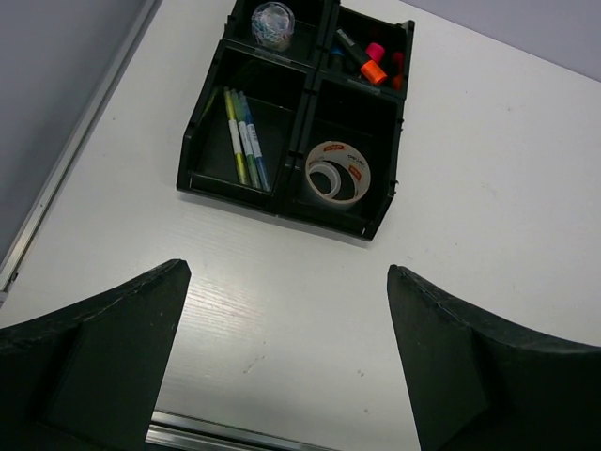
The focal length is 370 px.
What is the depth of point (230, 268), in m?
0.43
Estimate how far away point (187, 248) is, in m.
0.43
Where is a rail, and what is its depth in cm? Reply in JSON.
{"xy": [75, 141], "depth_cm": 44.2}
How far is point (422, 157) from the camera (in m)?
0.54
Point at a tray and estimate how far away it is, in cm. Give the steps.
Position in the image: (235, 193)
Endpoints: (206, 81), (400, 133)
Apparent size = √((400 - 206)² + (133 - 81)²) = 201 px
True size ≈ 23.6 cm
Depth = focal length × true size / apparent size = 370 × 23.6 / 201 = 43.4 cm
